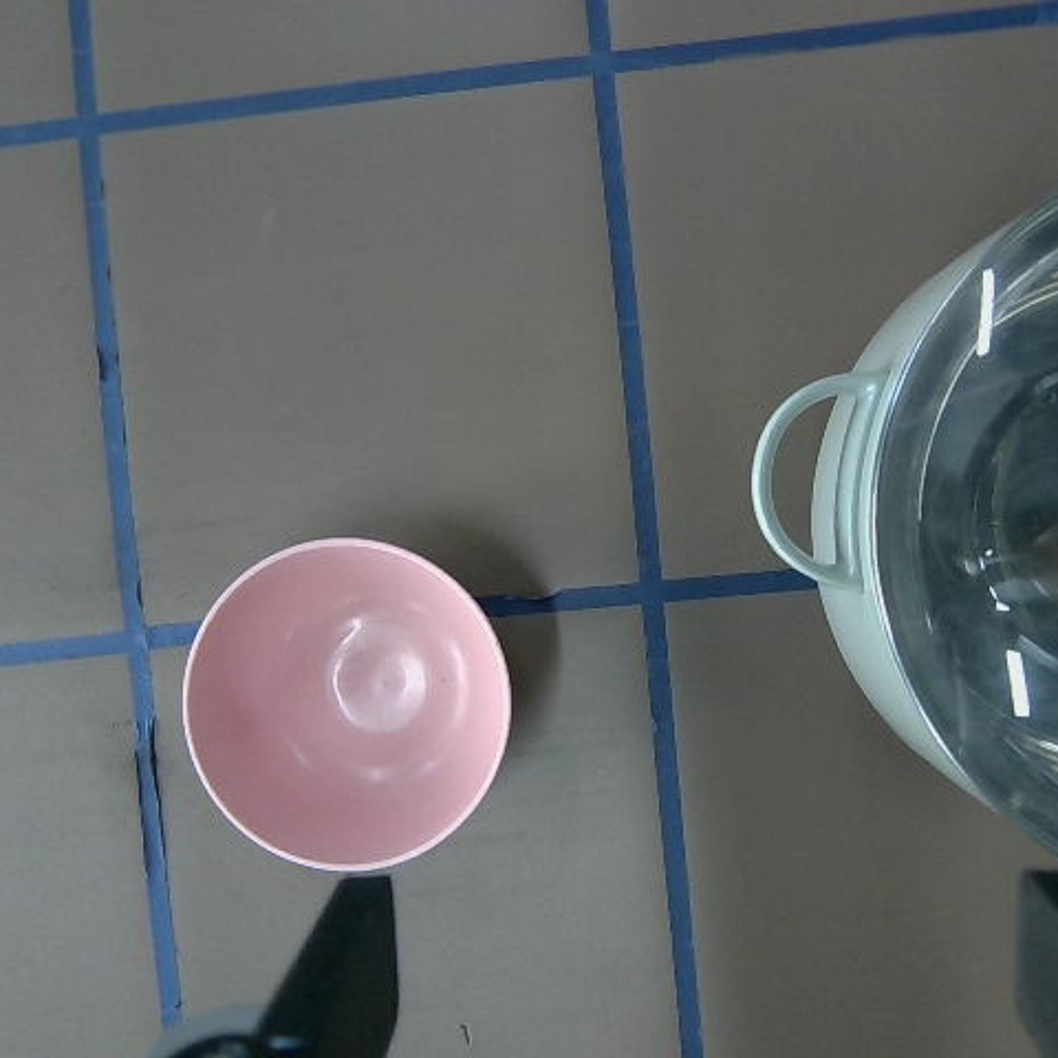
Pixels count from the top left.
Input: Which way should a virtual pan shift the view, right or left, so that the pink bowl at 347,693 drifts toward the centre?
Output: left
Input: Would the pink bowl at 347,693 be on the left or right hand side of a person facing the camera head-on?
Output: right
